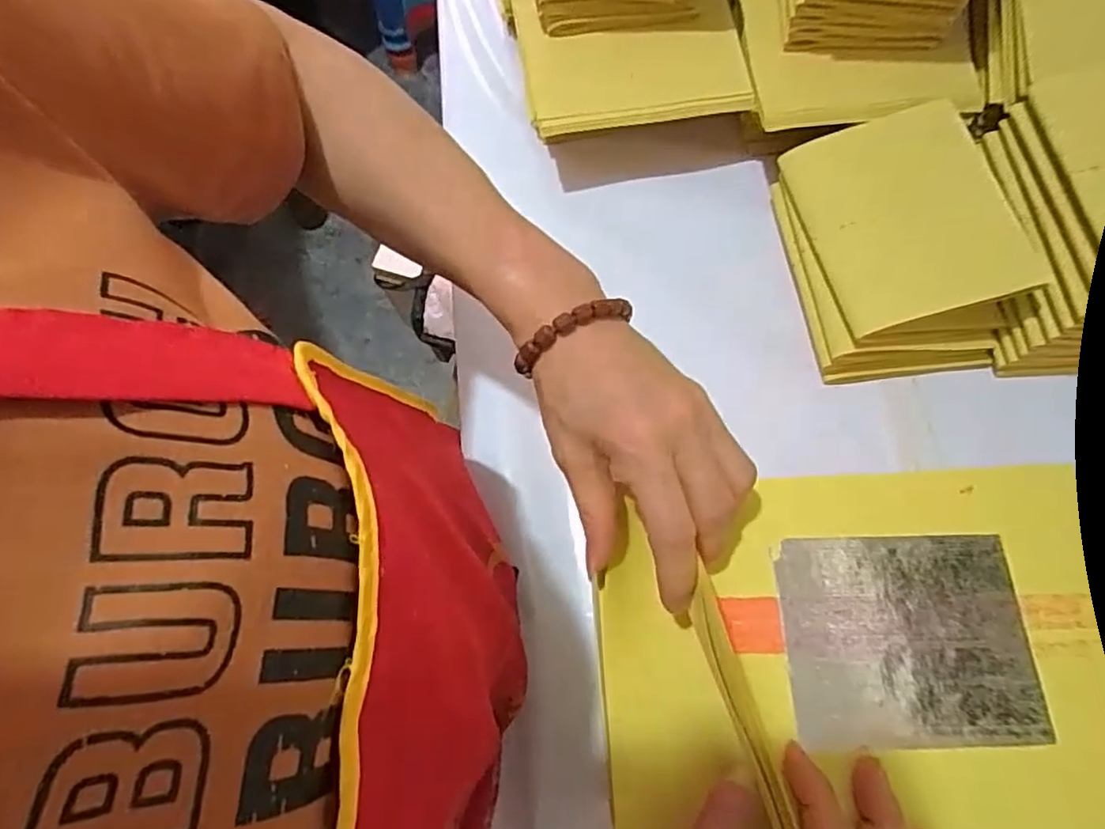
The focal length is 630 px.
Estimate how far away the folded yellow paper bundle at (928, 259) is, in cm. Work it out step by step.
Edges: (881, 117), (955, 367)
Physical span ≈ 18.2 cm
Span in the image = √((955 - 881)² + (367 - 117)²) = 261 px
Distance = focal length × physical span / span in the image = 630 × 18.2 / 261 = 43.9 cm
